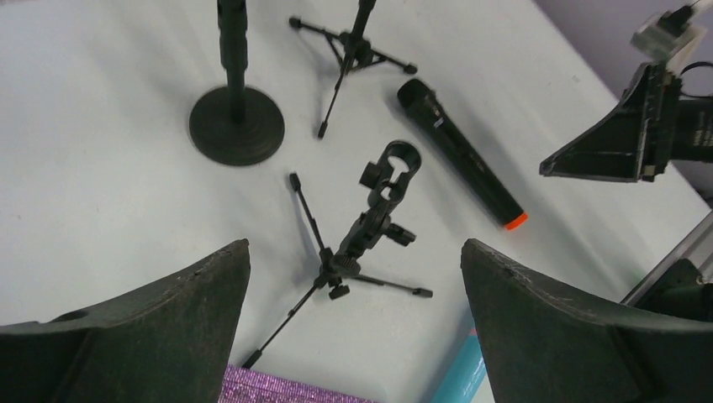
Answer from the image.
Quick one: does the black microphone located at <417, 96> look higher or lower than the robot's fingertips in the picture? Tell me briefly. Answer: The black microphone located at <417, 96> is higher in the picture.
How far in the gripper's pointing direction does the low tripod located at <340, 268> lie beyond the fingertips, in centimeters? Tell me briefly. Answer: Roughly 5.2 cm ahead of the tips.
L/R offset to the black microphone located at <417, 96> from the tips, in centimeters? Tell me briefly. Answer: 8.0 cm right or so.
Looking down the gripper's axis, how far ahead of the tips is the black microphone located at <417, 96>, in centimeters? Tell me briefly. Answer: Estimated 33.5 cm.
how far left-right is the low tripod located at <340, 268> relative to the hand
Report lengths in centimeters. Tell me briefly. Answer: 1.2 cm left, approximately.
